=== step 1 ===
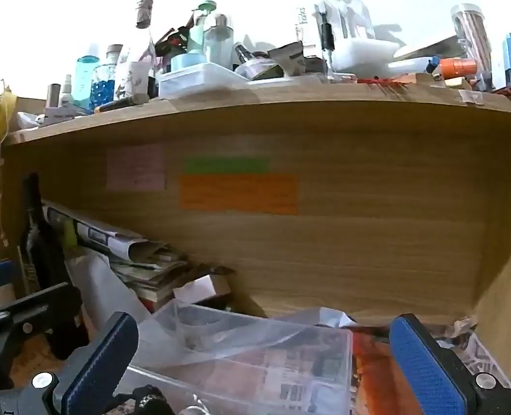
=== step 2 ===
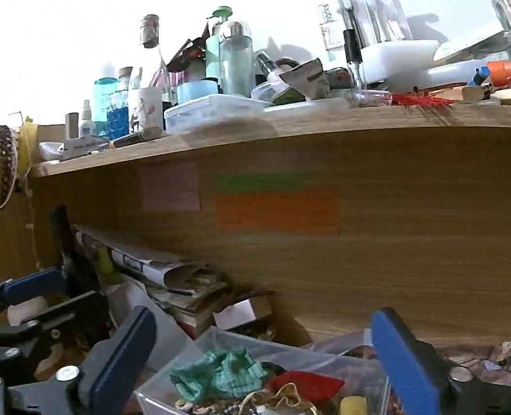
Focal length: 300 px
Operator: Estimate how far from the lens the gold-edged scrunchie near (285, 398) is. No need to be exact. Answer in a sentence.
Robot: It's about 0.25 meters away.
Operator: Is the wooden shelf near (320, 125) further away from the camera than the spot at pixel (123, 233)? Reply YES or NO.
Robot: NO
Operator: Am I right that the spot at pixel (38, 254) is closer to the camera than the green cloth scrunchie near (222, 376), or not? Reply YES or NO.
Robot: NO
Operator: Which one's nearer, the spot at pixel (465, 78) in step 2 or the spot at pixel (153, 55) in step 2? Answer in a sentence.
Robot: The spot at pixel (465, 78) in step 2 sits closer.
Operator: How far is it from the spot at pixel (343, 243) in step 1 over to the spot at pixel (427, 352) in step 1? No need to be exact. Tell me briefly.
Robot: Just about 0.39 meters.
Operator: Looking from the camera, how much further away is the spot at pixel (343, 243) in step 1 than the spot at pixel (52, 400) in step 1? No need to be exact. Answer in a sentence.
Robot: My estimate is 0.40 meters.
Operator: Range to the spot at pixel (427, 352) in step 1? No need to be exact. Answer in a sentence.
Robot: The depth is 0.07 meters.
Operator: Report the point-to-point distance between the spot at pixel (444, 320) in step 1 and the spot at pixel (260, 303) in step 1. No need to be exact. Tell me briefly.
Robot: Just about 0.33 meters.
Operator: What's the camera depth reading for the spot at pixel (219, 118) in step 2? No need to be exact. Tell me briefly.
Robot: About 0.21 meters.
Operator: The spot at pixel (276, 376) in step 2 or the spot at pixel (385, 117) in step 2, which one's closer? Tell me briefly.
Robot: Should be the spot at pixel (385, 117) in step 2.
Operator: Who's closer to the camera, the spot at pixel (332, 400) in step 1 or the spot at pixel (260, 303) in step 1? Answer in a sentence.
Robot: The spot at pixel (332, 400) in step 1 sits closer.
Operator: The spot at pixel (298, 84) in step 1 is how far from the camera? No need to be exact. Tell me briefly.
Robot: Roughly 0.23 meters.
